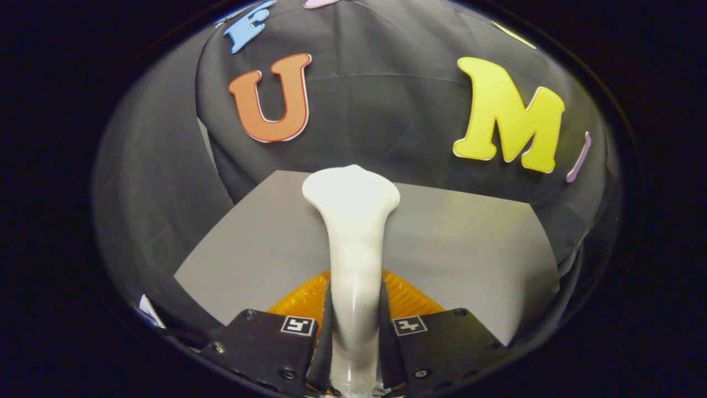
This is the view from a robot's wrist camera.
| black cloth wall (x, y) | (386, 99) |
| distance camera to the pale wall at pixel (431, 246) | Not in this picture |
| farther from camera (the surface at (430, 307) vs the surface at (469, 136)) | The surface at (469, 136) |
| the surface at (463, 226) vs the surface at (413, 277) farther | The surface at (463, 226) |
